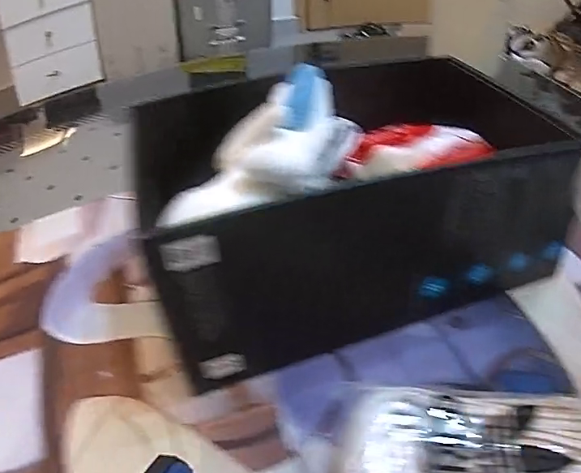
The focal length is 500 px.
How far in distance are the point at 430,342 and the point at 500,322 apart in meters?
0.033

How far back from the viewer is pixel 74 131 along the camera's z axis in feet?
5.197

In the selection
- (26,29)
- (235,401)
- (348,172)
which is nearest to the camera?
(235,401)

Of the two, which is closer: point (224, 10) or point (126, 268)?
point (126, 268)

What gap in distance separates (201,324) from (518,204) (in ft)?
0.408

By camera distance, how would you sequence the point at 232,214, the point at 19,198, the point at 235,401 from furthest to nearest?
the point at 19,198 → the point at 235,401 → the point at 232,214

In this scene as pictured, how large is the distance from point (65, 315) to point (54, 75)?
1.744 m

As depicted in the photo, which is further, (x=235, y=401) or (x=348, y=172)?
(x=348, y=172)

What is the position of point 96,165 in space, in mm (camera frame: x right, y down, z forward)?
(-559, -214, 1340)

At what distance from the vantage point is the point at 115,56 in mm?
1680

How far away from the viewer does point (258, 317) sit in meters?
0.167

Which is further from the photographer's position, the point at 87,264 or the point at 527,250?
the point at 87,264

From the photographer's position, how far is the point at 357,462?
129 mm

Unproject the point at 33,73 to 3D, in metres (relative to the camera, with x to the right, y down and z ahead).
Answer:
(-0.973, -0.621, 1.607)

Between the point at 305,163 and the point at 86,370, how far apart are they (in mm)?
124

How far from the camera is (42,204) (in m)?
1.211

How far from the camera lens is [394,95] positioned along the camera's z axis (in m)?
0.264

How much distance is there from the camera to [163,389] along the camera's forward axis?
7.25 inches

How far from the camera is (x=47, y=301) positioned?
0.234 metres

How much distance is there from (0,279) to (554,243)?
0.960ft

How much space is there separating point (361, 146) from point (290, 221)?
106mm

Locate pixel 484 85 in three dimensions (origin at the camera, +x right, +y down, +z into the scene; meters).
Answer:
(0.094, -0.080, 0.232)

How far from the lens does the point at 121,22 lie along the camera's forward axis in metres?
1.613
